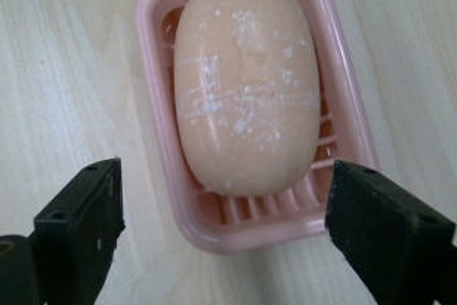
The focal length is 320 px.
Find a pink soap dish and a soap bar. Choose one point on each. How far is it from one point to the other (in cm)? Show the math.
Pink soap dish: at (227, 225), depth ≈ 13.0 cm
Soap bar: at (247, 91), depth ≈ 12.1 cm
Difference in the image plane ≈ 5.3 cm
Depth difference = 13.0 − 12.1 = 0.9 cm
Total distance = √(difference in the image plane² + depth difference²) = √(5.3² + 0.9²) = 5.4 cm
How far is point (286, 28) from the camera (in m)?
0.12
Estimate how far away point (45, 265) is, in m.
0.07
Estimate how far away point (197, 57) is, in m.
0.12
